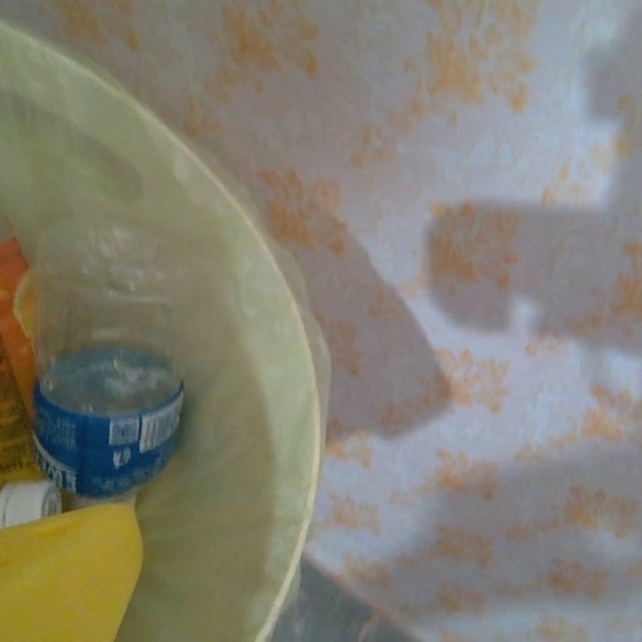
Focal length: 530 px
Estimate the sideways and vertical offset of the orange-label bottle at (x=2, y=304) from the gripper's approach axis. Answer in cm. 18 to the left; 2 down
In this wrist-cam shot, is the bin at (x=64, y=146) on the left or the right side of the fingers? left
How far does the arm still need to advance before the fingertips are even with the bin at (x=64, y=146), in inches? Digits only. 7
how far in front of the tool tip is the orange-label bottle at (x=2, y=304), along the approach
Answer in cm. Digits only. 14
